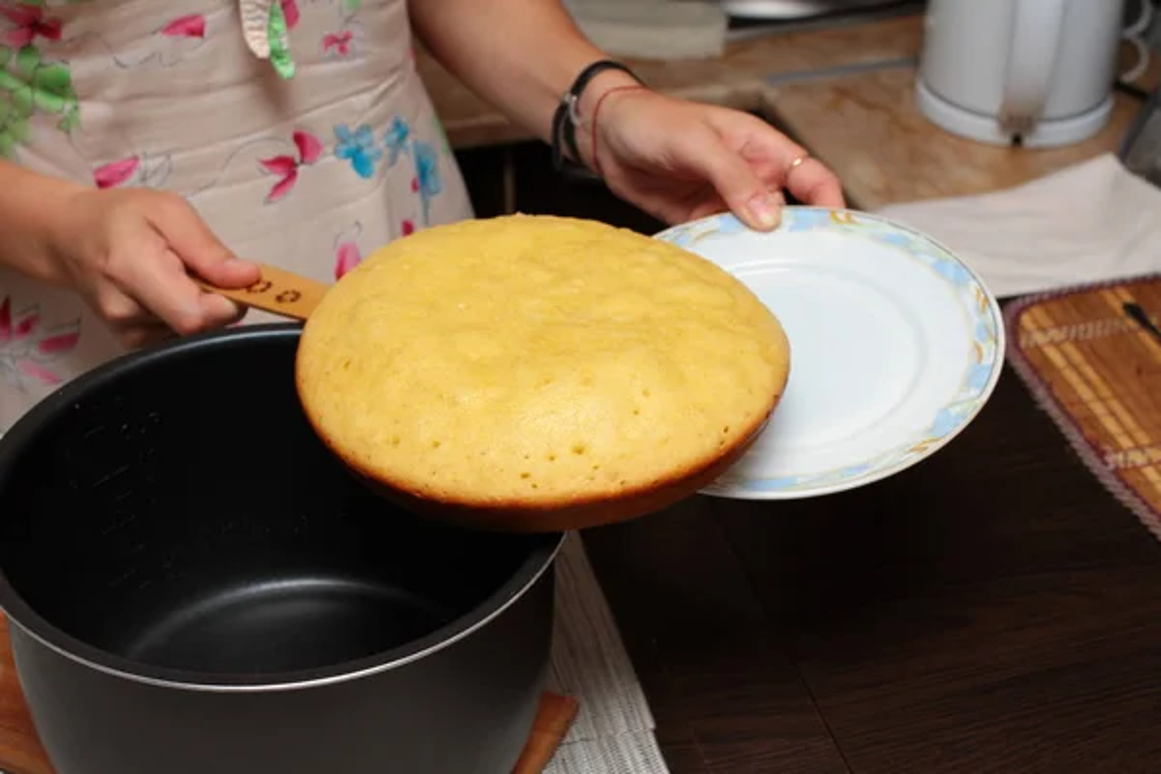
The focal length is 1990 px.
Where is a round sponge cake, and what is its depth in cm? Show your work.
Location: (540, 370)
Opposite edges: (297, 370), (788, 374)
Size in the image = √((788 − 297)² + (374 − 370)²) = 491 px
Physical size ≈ 19.9 cm
Depth = focal length × physical size / size in the image = 1990 × 19.9 / 491 = 80.7 cm
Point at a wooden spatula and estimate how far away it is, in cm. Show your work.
Location: (277, 293)
Opposite edges: (194, 279), (324, 295)
Size in the image = √((324 − 194)² + (295 − 279)²) = 131 px
Physical size ≈ 5.8 cm
Depth = focal length × physical size / size in the image = 1990 × 5.8 / 131 = 88.1 cm
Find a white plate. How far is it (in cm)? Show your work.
Location: (858, 347)
Opposite edges: (815, 208), (893, 471)
Size in the image = √((893 − 815)² + (471 − 208)²) = 274 px
Physical size ≈ 12.7 cm
Depth = focal length × physical size / size in the image = 1990 × 12.7 / 274 = 92.2 cm
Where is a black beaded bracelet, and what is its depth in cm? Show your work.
Location: (569, 111)
Opposite edges: (552, 163), (606, 60)
Size in the image = √((606 − 552)² + (163 − 60)²) = 116 px
Physical size ≈ 6.6 cm
Depth = focal length × physical size / size in the image = 1990 × 6.6 / 116 = 113.2 cm
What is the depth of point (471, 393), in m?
0.791
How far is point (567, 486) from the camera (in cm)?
77.4
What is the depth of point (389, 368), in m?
0.809
